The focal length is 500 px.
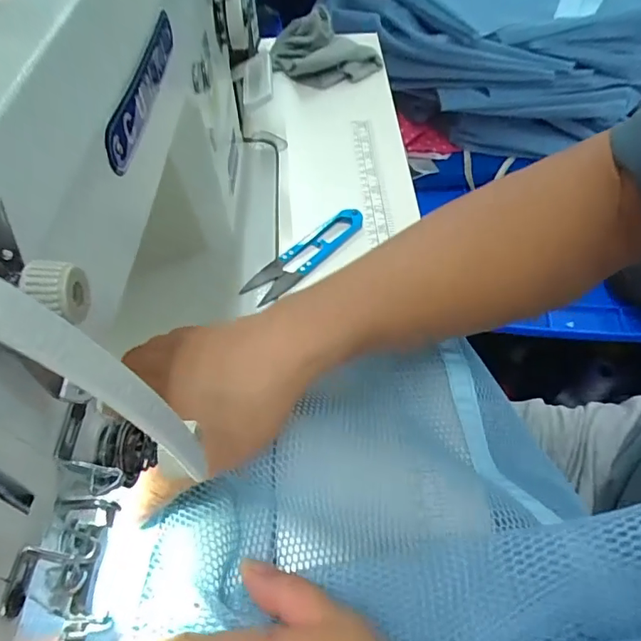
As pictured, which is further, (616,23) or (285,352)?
(616,23)

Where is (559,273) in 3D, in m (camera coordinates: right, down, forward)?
(0.139, -0.028, 0.292)

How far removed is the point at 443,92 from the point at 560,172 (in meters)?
0.533

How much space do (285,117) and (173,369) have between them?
42.3cm

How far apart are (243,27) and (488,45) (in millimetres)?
500

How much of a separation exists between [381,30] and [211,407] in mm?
673

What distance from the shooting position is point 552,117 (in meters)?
0.775

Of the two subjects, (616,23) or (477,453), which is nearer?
(477,453)

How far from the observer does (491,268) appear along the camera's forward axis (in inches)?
10.94

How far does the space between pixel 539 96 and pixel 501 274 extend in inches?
23.67

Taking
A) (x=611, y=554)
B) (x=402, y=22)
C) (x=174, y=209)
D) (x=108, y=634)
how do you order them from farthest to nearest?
(x=402, y=22) → (x=174, y=209) → (x=108, y=634) → (x=611, y=554)

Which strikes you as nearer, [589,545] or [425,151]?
[589,545]

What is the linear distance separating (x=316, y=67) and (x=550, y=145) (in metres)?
0.454

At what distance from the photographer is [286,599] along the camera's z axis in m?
0.225

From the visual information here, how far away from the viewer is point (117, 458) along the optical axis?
16.8 cm

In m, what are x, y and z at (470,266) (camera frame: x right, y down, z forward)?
(0.083, -0.030, 0.278)

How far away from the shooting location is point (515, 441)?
12.67 inches

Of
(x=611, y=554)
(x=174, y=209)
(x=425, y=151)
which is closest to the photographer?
(x=611, y=554)

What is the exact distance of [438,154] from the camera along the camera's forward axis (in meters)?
0.830

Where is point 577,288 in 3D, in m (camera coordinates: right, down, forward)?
(0.157, -0.019, 0.306)

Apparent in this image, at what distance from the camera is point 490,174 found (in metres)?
0.840

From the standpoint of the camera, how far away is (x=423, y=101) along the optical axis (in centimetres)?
79.0

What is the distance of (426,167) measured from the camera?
805 millimetres
